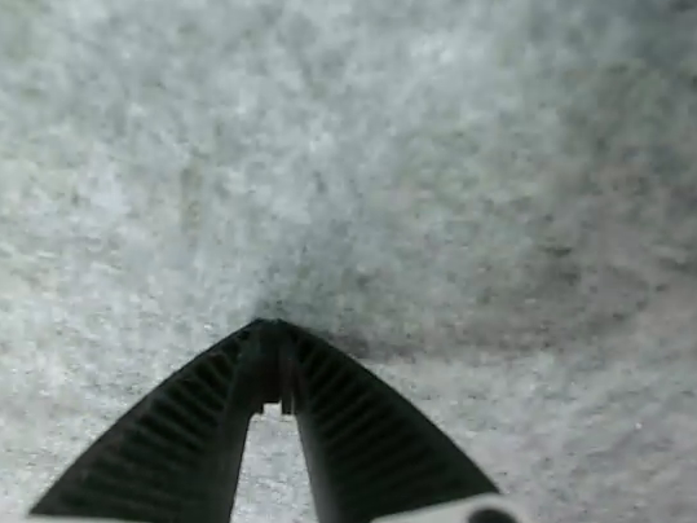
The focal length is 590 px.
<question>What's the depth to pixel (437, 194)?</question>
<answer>That's 84 mm.</answer>
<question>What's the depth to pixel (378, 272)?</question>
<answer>That's 97 mm.</answer>
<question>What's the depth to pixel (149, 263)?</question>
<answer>That's 105 mm.</answer>
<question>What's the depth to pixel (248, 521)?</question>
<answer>That's 201 mm.</answer>
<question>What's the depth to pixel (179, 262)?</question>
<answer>That's 102 mm.</answer>
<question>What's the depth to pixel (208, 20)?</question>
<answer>That's 69 mm.</answer>
